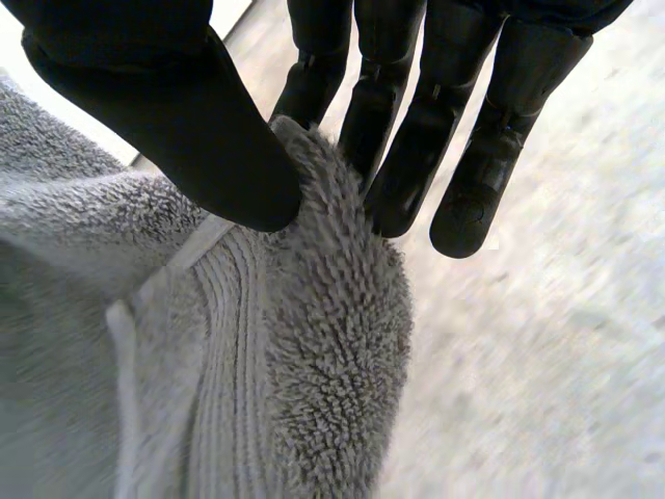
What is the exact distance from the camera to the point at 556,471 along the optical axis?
459 mm

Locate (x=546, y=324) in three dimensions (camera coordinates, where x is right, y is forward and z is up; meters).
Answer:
(0.278, 0.521, -0.101)

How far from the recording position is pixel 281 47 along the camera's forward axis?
88.9cm

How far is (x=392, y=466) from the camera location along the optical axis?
50.9cm

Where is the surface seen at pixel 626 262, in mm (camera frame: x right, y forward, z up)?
(384, 523, -21)

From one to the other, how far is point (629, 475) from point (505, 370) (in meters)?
0.156

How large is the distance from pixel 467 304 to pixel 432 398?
0.134 meters

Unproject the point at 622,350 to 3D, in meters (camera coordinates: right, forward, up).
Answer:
(0.353, 0.486, -0.126)

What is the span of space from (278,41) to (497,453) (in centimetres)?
87.2

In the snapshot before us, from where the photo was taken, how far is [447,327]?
0.556 m

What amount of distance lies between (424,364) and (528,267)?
0.635ft

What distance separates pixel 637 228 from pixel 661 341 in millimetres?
148

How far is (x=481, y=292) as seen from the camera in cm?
56.1

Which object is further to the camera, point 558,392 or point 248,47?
point 248,47

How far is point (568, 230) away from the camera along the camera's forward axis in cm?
55.9

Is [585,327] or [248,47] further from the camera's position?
[248,47]

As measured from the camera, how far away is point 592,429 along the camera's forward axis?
46.4cm

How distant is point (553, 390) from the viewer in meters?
0.491

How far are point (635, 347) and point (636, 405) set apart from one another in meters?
0.067

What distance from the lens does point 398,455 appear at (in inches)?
20.12
